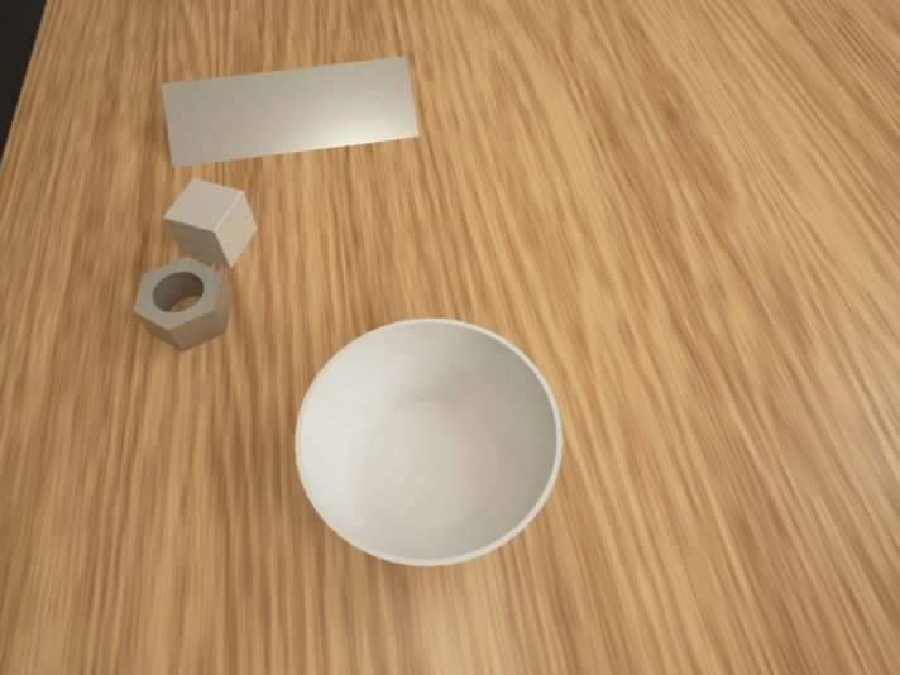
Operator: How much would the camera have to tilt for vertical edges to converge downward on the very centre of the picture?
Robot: 32 degrees
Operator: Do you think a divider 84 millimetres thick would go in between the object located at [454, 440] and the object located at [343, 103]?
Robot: yes
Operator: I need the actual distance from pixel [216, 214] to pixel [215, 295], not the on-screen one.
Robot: 45 millimetres
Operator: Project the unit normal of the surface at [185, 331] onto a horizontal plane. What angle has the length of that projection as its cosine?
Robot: 0 degrees
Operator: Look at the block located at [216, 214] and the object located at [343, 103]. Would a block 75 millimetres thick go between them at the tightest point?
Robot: no
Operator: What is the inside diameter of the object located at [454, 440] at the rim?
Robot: 100 millimetres
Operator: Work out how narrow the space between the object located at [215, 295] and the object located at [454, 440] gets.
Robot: 75 millimetres
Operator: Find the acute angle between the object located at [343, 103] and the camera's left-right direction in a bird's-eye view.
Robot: 11 degrees
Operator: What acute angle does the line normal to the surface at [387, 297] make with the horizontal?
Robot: 90 degrees
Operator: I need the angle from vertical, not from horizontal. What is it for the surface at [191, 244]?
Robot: 0 degrees
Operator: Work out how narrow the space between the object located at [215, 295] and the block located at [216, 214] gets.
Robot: 12 millimetres
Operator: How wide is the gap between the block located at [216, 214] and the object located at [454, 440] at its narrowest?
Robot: 103 millimetres
